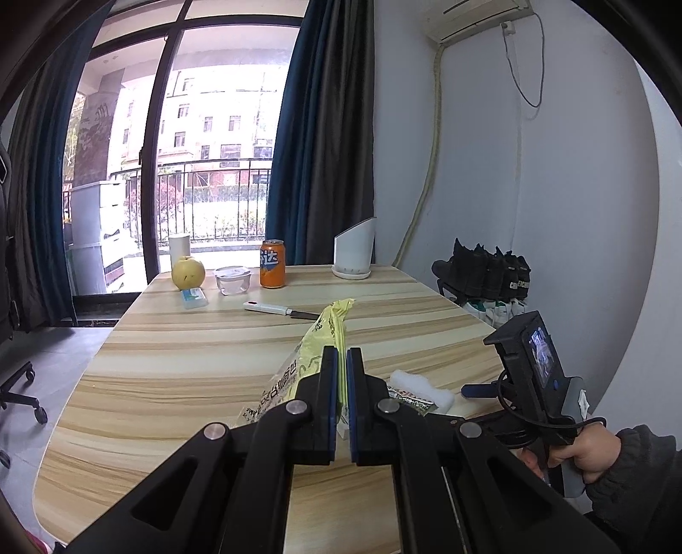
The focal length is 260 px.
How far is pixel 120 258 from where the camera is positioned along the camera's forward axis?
5.411ft

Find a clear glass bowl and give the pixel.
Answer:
(231, 279)

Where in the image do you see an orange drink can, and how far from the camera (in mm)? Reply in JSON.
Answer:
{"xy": [272, 264], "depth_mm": 598}

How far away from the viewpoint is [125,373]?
0.269 meters

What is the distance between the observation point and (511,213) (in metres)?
1.055

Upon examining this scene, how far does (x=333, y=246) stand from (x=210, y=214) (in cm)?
112.8

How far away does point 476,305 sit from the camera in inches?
32.67

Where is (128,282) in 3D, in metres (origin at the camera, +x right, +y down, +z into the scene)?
(-1.644, -0.065, 1.552)

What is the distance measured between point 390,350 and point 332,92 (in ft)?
4.407

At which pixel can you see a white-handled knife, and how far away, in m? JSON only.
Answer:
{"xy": [281, 310], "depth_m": 0.500}

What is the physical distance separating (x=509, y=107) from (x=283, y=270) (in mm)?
1390

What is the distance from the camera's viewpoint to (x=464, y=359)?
1.297 feet

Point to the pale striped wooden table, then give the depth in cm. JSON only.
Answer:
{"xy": [179, 366], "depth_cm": 31.6}

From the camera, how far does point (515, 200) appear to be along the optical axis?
1.018 meters

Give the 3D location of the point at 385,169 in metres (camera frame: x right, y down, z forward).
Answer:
(0.276, -0.735, 1.460)

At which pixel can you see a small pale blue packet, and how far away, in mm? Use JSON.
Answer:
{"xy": [194, 297], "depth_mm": 493}

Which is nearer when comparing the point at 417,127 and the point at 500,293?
the point at 500,293

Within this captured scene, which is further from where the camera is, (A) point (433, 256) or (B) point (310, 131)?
(A) point (433, 256)

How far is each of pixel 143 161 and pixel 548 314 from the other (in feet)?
7.407

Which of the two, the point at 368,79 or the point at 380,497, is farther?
the point at 368,79

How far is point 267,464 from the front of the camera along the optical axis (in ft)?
0.182

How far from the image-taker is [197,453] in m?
0.056

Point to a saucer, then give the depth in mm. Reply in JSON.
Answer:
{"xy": [351, 275], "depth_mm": 727}
